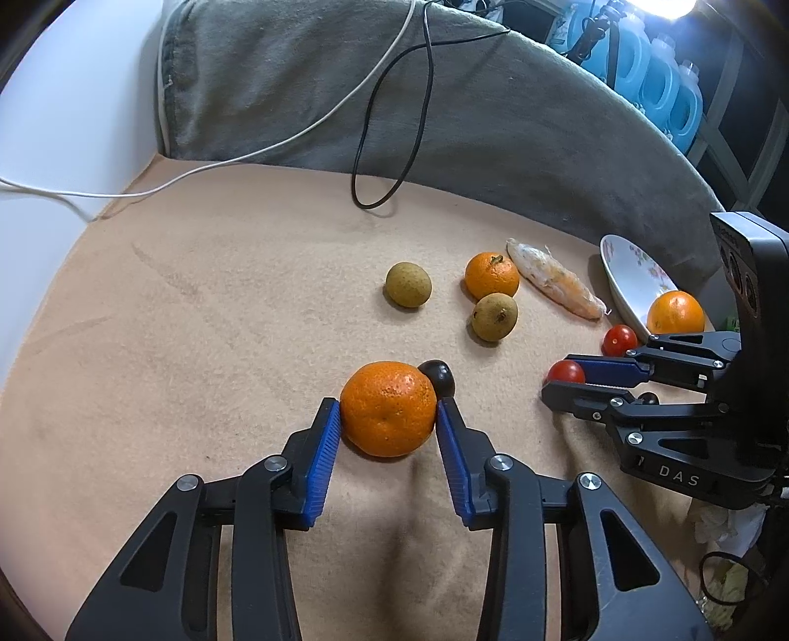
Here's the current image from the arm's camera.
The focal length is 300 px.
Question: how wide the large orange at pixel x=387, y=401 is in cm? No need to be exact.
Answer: 4

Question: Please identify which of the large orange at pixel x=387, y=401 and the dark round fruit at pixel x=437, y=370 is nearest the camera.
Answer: large orange

